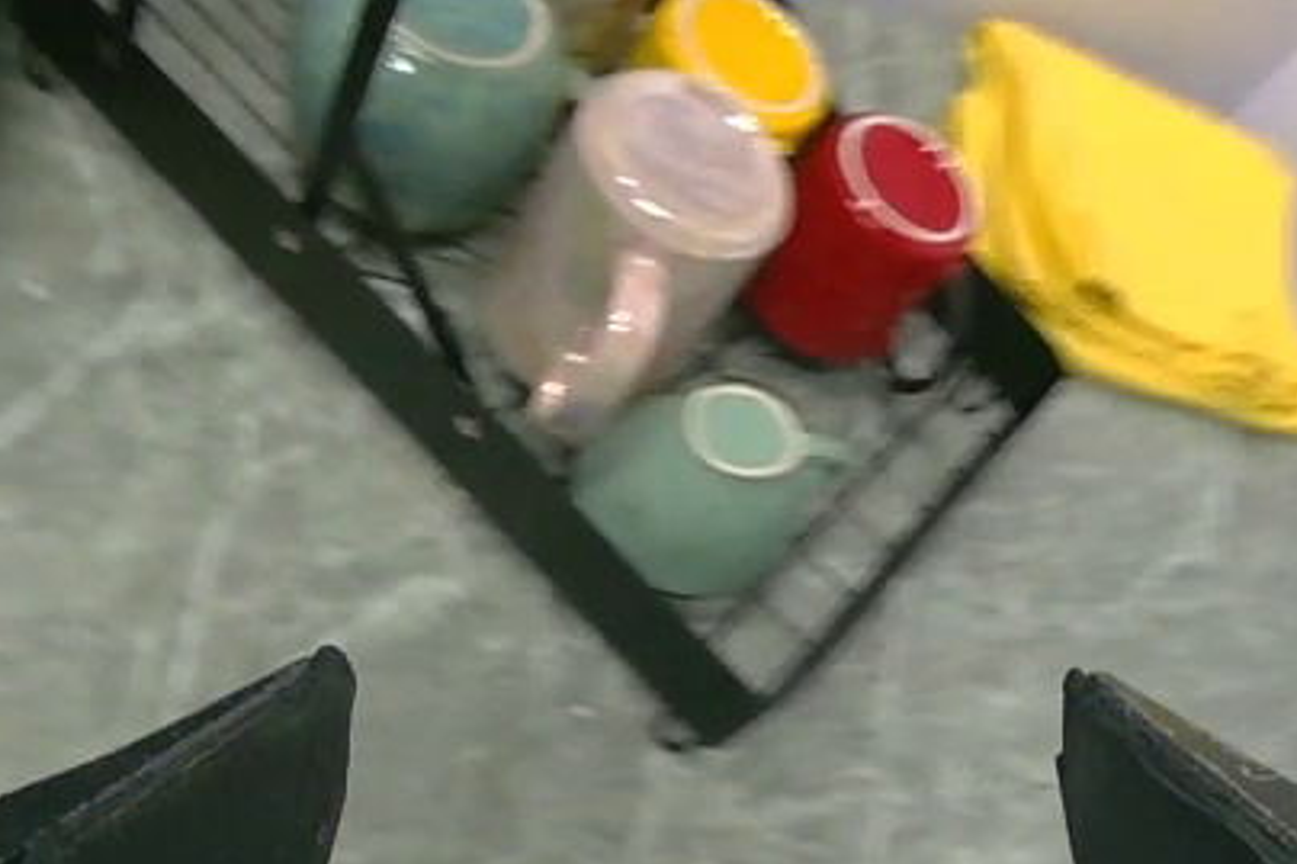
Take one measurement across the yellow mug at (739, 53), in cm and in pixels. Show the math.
Physical size: about 8.4 cm
Endpoints: (656, 7), (827, 102)
Size in the image = sqrt((827 - 656)^2 + (102 - 7)^2) = 196 px
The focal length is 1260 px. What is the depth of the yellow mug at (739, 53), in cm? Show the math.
Distance = focal length * physical size / size in the image = 1260 * 8.4 / 196 = 54.0 cm
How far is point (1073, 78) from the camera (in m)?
0.827
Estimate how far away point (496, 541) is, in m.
0.512
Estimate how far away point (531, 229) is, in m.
0.480
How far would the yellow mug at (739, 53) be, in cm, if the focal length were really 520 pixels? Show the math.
Distance = focal length * physical size / size in the image = 520 * 8.4 / 196 = 22.3 cm
